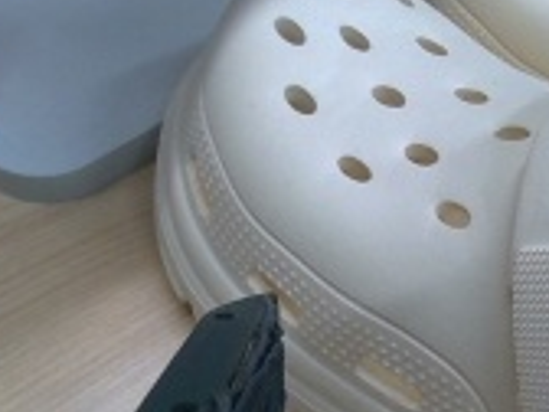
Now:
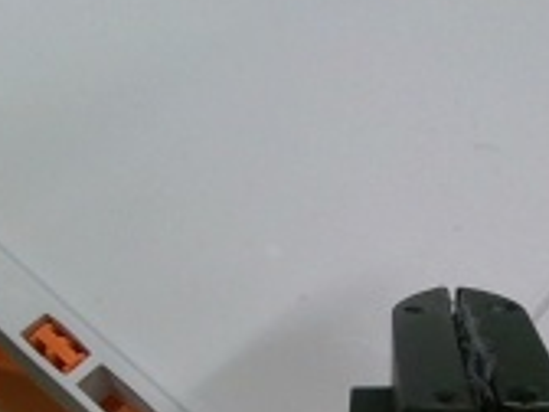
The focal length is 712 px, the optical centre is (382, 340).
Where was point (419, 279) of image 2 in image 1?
out of view
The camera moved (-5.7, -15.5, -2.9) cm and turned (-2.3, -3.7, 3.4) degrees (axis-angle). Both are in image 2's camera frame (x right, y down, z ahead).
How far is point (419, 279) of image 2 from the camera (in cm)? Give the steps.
In image 1: out of view, so can't triangulate
Depth ~ 11.4 cm
